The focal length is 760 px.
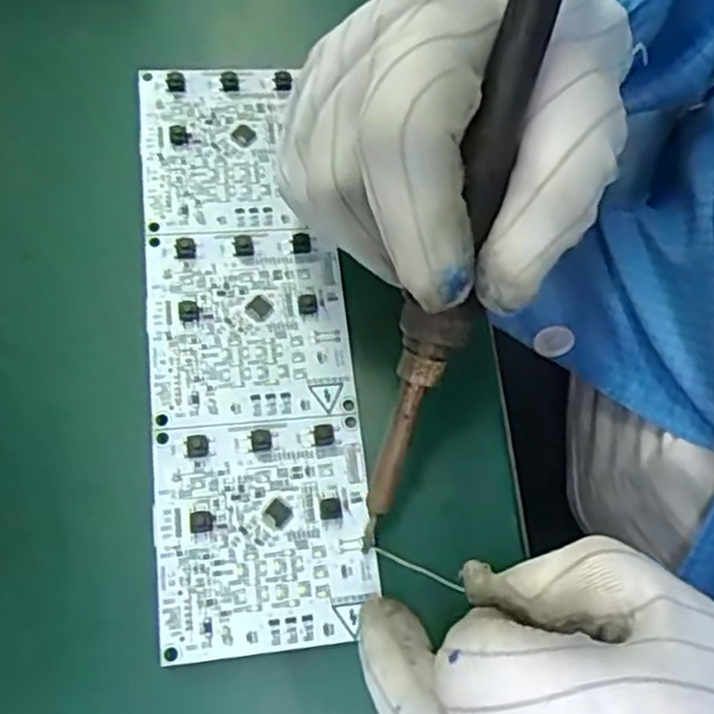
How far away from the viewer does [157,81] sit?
0.290 m

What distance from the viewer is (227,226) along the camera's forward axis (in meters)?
0.273

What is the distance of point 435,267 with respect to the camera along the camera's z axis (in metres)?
0.189

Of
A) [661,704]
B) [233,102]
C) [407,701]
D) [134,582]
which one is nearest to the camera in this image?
[661,704]

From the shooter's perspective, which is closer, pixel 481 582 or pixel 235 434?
pixel 481 582

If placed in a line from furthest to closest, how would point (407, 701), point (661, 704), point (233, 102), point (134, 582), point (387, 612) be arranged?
point (233, 102)
point (134, 582)
point (387, 612)
point (407, 701)
point (661, 704)

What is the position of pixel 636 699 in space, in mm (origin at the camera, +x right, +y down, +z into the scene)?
(59, 73, 160)

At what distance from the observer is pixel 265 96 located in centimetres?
29.4

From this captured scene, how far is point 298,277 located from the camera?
0.268 metres

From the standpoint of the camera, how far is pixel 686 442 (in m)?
0.296

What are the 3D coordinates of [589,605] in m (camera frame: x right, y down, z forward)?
(0.058, 0.062, 0.189)

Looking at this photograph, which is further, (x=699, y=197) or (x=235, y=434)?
(x=699, y=197)

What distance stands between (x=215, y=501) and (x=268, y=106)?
15.2 centimetres

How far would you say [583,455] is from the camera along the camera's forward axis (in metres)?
0.366

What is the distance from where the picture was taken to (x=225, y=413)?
0.813 ft

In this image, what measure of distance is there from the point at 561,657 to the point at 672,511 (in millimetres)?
174

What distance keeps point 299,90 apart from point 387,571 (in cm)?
14.9

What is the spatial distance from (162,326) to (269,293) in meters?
0.038

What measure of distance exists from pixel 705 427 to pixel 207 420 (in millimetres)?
188

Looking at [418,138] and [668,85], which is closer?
[418,138]

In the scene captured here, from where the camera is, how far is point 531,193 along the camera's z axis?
0.194 meters

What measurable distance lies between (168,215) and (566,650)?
192 mm

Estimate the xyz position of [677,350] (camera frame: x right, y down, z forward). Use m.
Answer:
(0.131, -0.003, 0.308)
